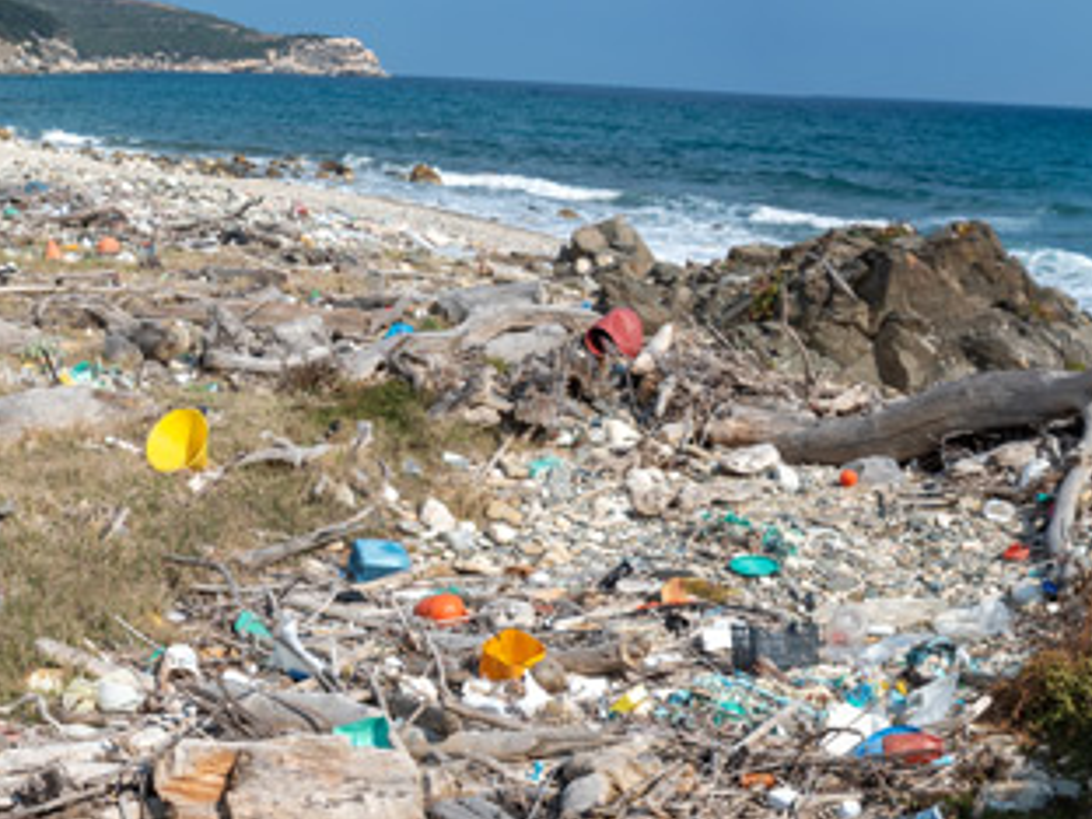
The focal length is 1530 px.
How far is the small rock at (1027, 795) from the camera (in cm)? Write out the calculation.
Endpoints: (975, 800), (1082, 788)
True span: about 36.0 cm
Apparent span = sqrt((1082 - 975)^2 + (800 - 788)^2) = 108 px
Distance = focal length * true span / apparent span = 1530 * 36.0 / 108 = 510.0 cm
